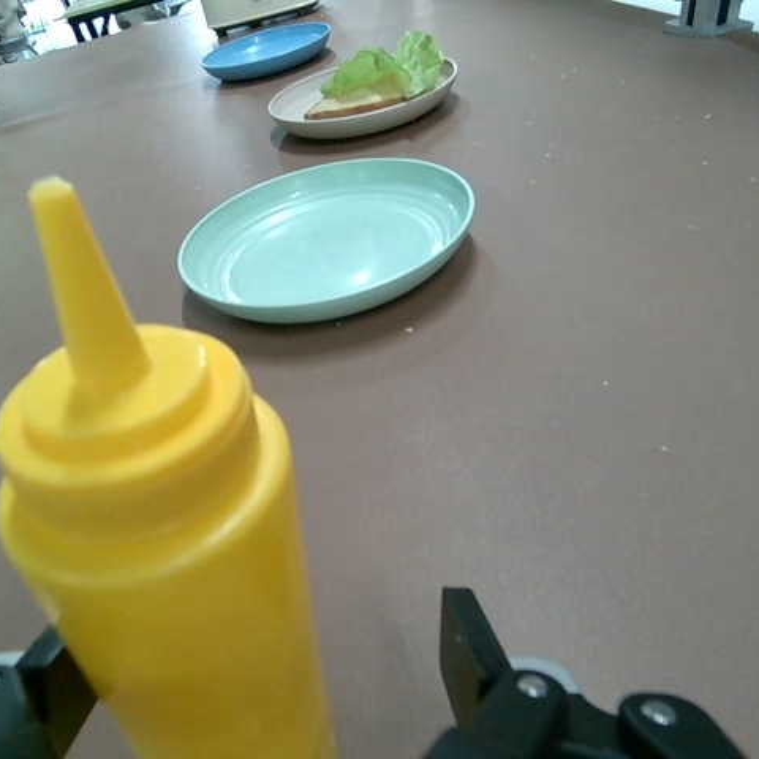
> Direction in the image for moving the mint-green plate seen at (x=329, y=241) to the yellow squeeze bottle? Answer up or down.
Down
> Will the fingertips stop short of the mint-green plate seen at (x=329, y=241) if the gripper is pushed forward 50 cm?
No
> In this view, are the fingertips located to the right of the yellow squeeze bottle?
Yes
> The mint-green plate seen at (x=329, y=241) stays where it is. Does the yellow squeeze bottle need to be moved left or right to reach it?
Right
